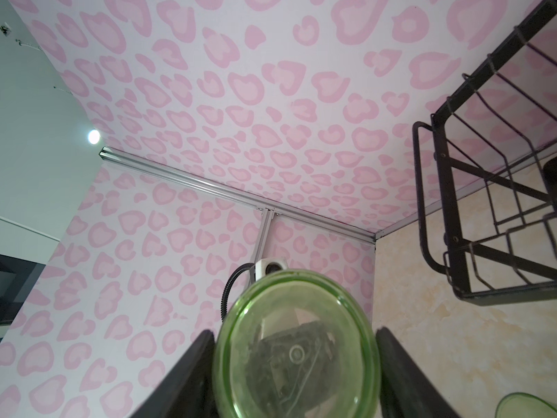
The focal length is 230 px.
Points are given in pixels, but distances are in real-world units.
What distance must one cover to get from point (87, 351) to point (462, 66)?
0.971m

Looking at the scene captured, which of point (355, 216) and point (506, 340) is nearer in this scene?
point (506, 340)

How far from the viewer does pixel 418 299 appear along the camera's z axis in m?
0.537

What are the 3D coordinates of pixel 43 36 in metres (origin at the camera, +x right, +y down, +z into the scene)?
(-0.453, -0.314, 0.483)

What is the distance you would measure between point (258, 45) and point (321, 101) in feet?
0.451

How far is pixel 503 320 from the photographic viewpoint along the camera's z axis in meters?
0.352

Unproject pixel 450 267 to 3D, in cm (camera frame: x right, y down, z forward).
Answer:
(14.6, 4.6, 18.9)

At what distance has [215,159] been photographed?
0.700 meters

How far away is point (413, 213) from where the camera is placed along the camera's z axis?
0.659 meters

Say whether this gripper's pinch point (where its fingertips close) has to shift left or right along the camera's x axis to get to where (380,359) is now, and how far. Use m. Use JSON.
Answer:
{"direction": "right", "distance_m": 0.033}

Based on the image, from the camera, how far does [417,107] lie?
38.7 centimetres

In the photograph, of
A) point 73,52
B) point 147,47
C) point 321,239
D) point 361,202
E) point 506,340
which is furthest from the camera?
point 321,239

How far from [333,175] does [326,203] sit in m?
0.148

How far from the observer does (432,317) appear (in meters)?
0.485

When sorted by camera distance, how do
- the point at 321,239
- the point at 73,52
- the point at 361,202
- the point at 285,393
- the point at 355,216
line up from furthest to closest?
the point at 321,239, the point at 355,216, the point at 361,202, the point at 73,52, the point at 285,393

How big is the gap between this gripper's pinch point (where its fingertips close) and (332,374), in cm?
2.2

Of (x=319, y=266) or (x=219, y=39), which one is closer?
(x=219, y=39)

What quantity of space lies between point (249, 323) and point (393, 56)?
0.396 meters

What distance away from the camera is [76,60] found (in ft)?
1.691

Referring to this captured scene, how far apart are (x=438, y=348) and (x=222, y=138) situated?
0.656m

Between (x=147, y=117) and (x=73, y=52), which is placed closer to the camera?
(x=73, y=52)

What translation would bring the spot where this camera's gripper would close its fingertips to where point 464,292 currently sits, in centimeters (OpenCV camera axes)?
(13.9, 1.0, 7.8)

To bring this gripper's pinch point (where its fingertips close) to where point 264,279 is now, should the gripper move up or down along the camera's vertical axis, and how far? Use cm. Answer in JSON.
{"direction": "up", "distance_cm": 2.6}

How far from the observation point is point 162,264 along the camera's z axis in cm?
72.4

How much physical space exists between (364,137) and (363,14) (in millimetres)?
212

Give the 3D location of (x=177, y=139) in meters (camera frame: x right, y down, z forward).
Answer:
(-0.278, -0.180, 0.664)

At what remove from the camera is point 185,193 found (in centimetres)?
80.3
